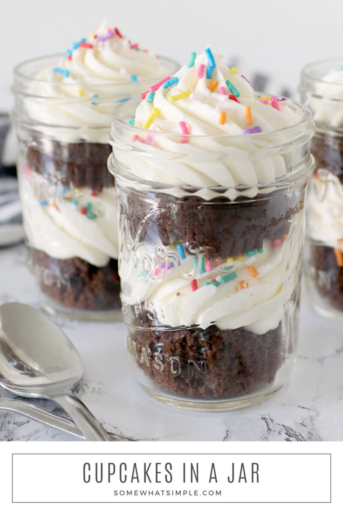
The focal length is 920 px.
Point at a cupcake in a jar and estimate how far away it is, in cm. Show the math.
Location: (211, 236)
Edges: (209, 48), (211, 408)
Size in the image = √((211 - 209)² + (408 - 48)²) = 360 px
Real size ≈ 15.0 cm
Distance from the camera = focal length · real size / size in the image = 920 · 15.0 / 360 = 38.3 cm
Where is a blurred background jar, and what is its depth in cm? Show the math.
Location: (74, 170)
Edges: (67, 314), (84, 38)
Size in the image = √((84 - 67)² + (314 - 38)²) = 277 px
Real size ≈ 14.0 cm
Distance from the camera = focal length · real size / size in the image = 920 · 14.0 / 277 = 46.5 cm
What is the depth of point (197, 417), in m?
0.403
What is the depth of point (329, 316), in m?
0.487
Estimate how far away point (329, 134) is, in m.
0.450
